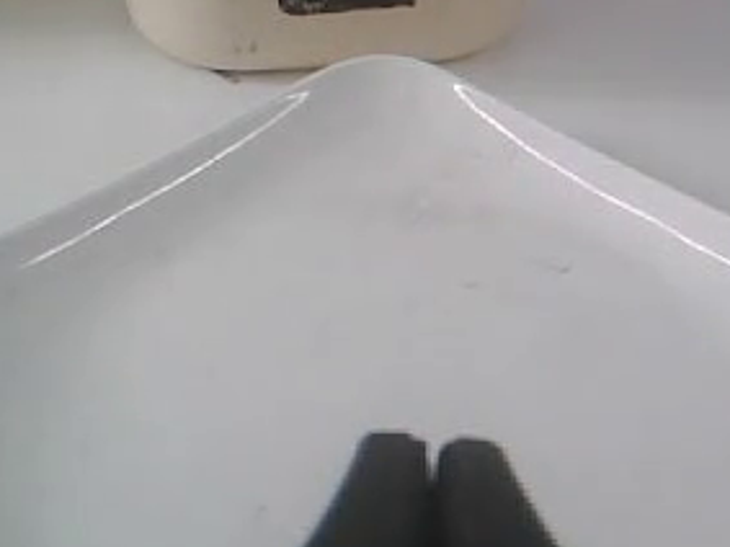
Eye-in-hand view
The plate at (383, 261) sits 41.0 centimeters from the camera.
The distance of the spot at (370, 393) from the spot at (447, 148) is about 12.2 centimeters.
Given the spot at (194, 132) and the spot at (630, 295), the farther one from the lens is the spot at (194, 132).
A string stretched from the spot at (194, 132) to the plate at (383, 261) would measure 10.5 centimeters.
